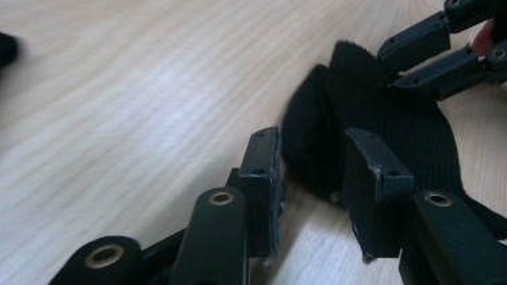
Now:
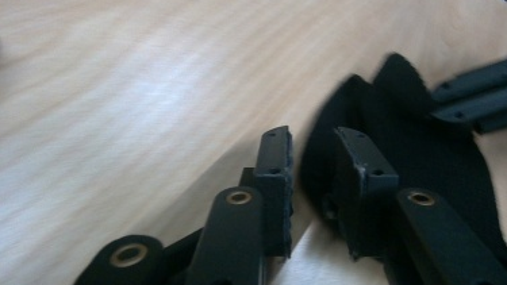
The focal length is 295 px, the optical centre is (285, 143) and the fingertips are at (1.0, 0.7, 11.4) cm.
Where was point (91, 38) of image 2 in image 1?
[96, 39]
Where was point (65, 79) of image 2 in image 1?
[75, 71]
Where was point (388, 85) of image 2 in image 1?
[347, 69]
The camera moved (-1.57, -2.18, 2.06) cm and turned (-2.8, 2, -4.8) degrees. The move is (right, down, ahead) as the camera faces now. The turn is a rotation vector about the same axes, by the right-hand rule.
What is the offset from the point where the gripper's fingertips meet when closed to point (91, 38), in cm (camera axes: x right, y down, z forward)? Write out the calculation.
In image 1: (96, 39)
Lens distortion: small
Corrected for the turn = (96, 39) rotated by (2.8, -2, 4.8) degrees = (88, 3)
Disparity in y = 3 − 38 = -35 px
Pixels from centre = 3 − 143 = -140 px
Depth = (focal length × move down − pixels from centre × move ahead) ÷ disparity = (295 × (-2.18) − (-140) × 2.06) ÷ (-35) = (-643.1 − (-288.4)) ÷ (-35) = -354.7 ÷ (-35) = 10.1 cm
Right of the camera = (x − centre x) × depth ÷ focal length = (91 − 285) × 10.1 ÷ 295 = -6.6 cm
Down from the camera = (y − centre y) × depth ÷ focal length = (38 − 143) × 10.1 ÷ 295 = -3.6 cm
From the fingertips = (right, down, depth) − fingertips = (-6.6, -3.6, 10.1) − (1.0, 0.7, 11.4) = (-7.6, -4.3, -1.3) cm
Between the fingers? no
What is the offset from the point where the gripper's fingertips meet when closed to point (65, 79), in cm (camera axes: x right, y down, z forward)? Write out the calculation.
In image 1: (75, 71)
Lens distortion: small
Corrected for the turn = (75, 71) rotated by (2.8, -2, 4.8) degrees = (63, 35)
Disparity in y = 35 − 79 = -44 px
Pixels from centre = 35 − 143 = -108 px
Depth = (focal length × move down − pixels from centre × move ahead) ÷ disparity = (295 × (-2.18) − (-108) × 2.06) ÷ (-44) = (-643.1 − (-222.48)) ÷ (-44) = -420.62 ÷ (-44) = 9.6 cm
Right of the camera = (x − centre x) × depth ÷ focal length = (65 − 285) × 9.6 ÷ 295 = -7.2 cm
Down from the camera = (y − centre y) × depth ÷ focal length = (79 − 143) × 9.6 ÷ 295 = -2.1 cm
From the fingertips = (right, down, depth) − fingertips = (-7.2, -2.1, 9.6) − (1.0, 0.7, 11.4) = (-8.2, -2.8, -1.8) cm
Between the fingers? no
